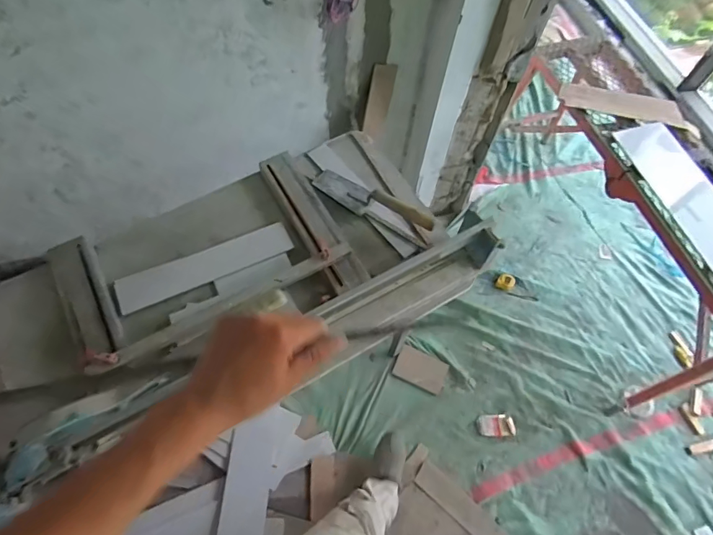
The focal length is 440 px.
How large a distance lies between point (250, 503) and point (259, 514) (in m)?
0.044

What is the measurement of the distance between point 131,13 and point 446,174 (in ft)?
3.673

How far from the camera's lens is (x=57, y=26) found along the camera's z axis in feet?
3.352

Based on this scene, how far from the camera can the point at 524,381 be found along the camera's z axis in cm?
160.1

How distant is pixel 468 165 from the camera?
66.84 inches

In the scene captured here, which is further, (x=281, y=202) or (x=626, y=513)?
(x=626, y=513)

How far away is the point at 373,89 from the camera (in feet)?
4.551

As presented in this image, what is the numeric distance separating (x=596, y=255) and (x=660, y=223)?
2.088ft

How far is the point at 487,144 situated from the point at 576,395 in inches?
37.79

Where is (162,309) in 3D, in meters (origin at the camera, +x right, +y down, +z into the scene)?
(-0.413, 0.089, 0.946)

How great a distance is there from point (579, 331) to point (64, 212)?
6.284ft

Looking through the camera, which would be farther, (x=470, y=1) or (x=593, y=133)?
(x=593, y=133)

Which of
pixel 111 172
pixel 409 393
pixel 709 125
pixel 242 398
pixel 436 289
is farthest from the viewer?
pixel 709 125

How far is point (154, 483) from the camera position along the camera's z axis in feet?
1.209

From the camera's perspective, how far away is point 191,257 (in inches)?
40.31

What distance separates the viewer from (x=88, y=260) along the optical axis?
99.8 centimetres

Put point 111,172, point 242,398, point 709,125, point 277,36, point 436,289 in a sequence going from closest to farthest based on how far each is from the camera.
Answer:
point 242,398 < point 436,289 < point 277,36 < point 111,172 < point 709,125

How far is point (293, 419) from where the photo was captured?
151.5cm

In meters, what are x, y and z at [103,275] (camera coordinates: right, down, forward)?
(-0.559, 0.017, 0.981)

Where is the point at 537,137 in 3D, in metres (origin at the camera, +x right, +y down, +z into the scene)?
(0.897, -0.642, 2.196)

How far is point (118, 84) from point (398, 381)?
4.147ft

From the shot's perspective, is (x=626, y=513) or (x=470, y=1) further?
(x=626, y=513)

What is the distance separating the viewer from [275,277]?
3.219ft
